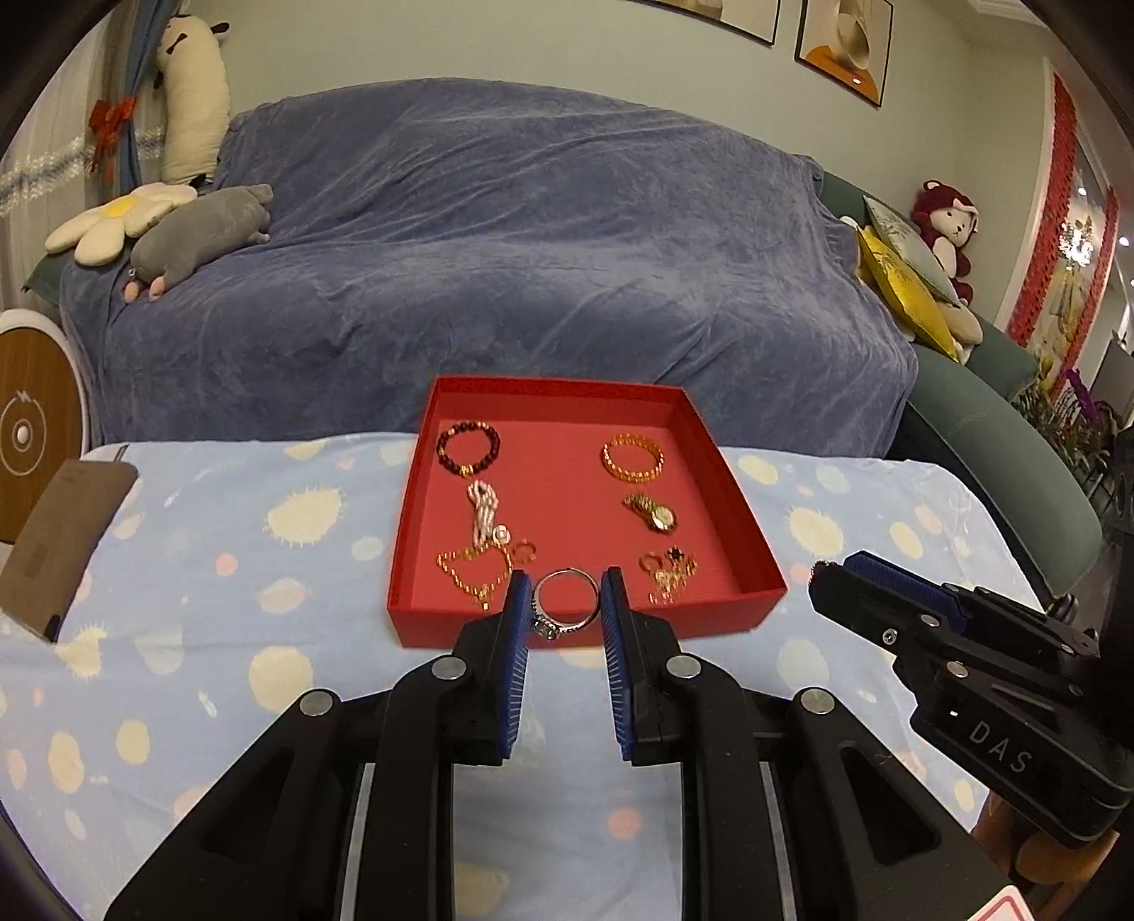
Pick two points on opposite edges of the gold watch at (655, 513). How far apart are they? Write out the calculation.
Real size ≈ 4.3 cm
Opposite edges: (633, 494), (673, 530)
Apparent size = √((673 - 633)² + (530 - 494)²) = 54 px
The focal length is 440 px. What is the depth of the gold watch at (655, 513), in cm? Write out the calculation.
Depth = focal length · real size / apparent size = 440 · 4.3 / 54 = 35.0 cm
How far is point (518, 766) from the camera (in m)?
0.198
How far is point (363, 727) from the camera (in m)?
0.067
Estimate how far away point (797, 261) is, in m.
1.065
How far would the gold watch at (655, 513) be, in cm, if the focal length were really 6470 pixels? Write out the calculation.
Depth = focal length · real size / apparent size = 6470 · 4.3 / 54 = 515.2 cm
